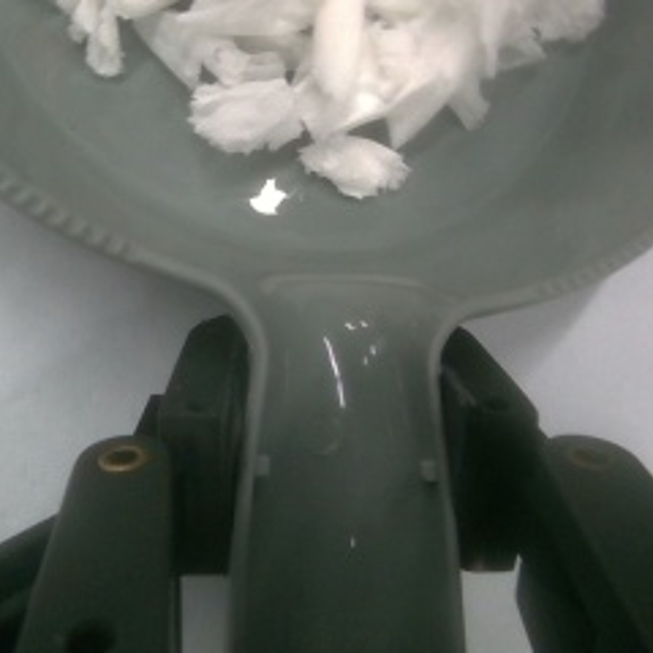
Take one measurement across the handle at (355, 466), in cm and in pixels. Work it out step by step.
Real size ≈ 2.5 cm
Endpoints: (246, 466), (444, 466)
Size in pixels = 444 - 246 = 198 px
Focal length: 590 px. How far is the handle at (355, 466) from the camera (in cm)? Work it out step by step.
Distance = focal length × real size / size in pixels = 590 × 2.5 / 198 = 7.4 cm
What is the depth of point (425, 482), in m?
0.074
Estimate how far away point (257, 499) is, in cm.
7.5
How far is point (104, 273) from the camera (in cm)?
11.5
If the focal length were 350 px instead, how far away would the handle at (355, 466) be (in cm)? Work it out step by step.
Distance = focal length × real size / size in pixels = 350 × 2.5 / 198 = 4.4 cm
